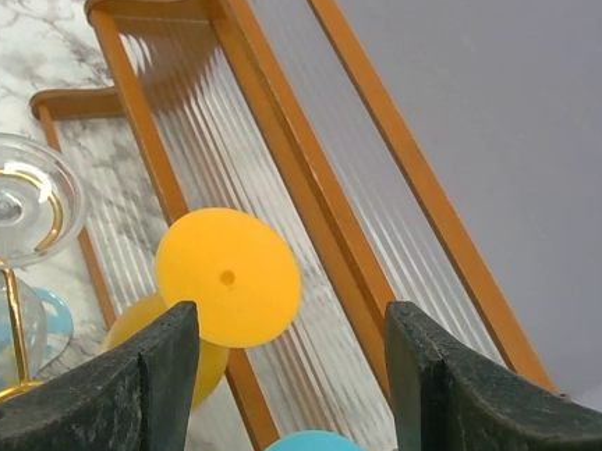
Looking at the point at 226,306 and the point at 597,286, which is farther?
the point at 597,286

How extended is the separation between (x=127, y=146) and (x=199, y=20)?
172 mm

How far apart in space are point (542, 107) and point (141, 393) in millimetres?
555

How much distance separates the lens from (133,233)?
23.58 inches

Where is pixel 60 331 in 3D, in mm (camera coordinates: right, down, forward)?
(-224, 100, 513)

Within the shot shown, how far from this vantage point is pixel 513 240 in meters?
0.657

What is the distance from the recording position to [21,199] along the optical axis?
25.0 cm

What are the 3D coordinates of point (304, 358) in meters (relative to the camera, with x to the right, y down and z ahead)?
(0.004, 0.144, 0.592)

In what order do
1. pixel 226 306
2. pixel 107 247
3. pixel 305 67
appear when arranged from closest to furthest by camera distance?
pixel 226 306, pixel 305 67, pixel 107 247

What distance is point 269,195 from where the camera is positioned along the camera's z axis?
636 mm

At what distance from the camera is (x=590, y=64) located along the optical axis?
510mm

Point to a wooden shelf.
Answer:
(287, 144)

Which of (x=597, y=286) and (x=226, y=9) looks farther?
(x=597, y=286)

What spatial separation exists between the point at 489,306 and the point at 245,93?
12.90 inches

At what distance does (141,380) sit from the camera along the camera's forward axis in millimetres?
97

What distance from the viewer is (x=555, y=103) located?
0.546m

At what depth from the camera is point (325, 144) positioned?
37.6 centimetres

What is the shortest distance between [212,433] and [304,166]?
0.308 meters
